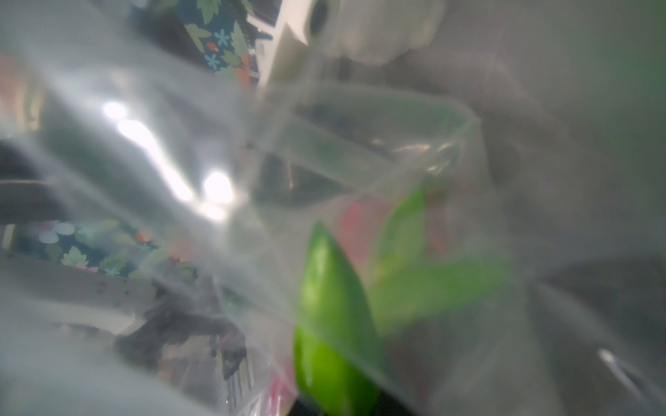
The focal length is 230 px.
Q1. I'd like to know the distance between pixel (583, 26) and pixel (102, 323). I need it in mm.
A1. 625

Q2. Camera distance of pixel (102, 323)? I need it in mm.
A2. 350

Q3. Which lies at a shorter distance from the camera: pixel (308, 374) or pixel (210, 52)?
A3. pixel (308, 374)

